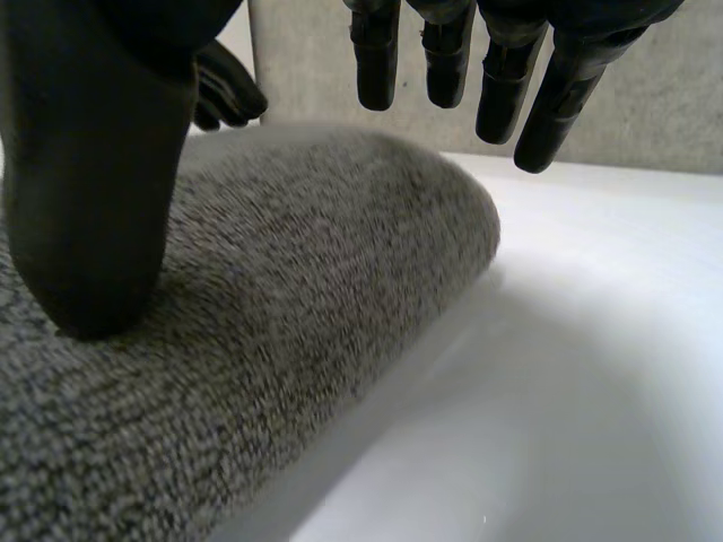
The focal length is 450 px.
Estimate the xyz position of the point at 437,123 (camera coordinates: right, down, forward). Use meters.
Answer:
(0.124, -0.222, 0.688)

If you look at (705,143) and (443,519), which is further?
(705,143)

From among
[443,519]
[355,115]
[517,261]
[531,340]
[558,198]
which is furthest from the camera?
[355,115]

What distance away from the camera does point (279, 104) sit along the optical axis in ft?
2.966

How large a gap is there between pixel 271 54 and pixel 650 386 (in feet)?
2.942

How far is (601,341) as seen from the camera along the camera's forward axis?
0.183 metres

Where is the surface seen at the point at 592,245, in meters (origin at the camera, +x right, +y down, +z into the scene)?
(0.155, -0.014, 0.291)

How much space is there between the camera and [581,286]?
0.233 meters

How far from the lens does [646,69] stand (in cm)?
49.8

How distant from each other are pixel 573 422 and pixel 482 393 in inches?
1.14

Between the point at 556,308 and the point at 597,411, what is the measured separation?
0.075m

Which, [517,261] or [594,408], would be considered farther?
[517,261]

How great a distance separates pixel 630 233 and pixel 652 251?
0.127 feet

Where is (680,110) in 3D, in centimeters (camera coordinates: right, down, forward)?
(35.9, -17.5, 49.0)

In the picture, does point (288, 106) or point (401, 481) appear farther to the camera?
point (288, 106)

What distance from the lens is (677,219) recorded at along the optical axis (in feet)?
1.115

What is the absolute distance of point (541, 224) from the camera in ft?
1.118

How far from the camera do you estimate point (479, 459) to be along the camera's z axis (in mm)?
126

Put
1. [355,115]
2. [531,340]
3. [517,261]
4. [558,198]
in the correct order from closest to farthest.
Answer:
[531,340] < [517,261] < [558,198] < [355,115]

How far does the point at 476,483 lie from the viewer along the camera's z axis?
0.118 m

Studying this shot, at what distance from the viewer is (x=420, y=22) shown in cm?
65.3

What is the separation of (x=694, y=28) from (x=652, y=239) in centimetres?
32.3

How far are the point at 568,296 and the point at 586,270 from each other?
41 millimetres
